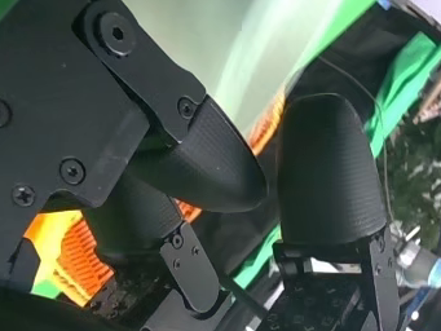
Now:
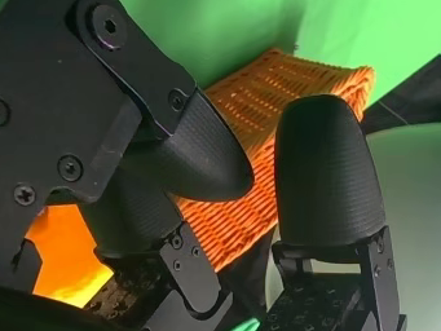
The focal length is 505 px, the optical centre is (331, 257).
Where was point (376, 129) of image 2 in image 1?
[323, 87]
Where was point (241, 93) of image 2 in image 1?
hidden
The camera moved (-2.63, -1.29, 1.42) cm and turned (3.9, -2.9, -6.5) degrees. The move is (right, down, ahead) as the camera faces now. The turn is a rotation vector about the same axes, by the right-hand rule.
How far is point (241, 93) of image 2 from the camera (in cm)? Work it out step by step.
Same point in image 1: hidden, so can't triangulate
Depth by eye: about 40.3 cm
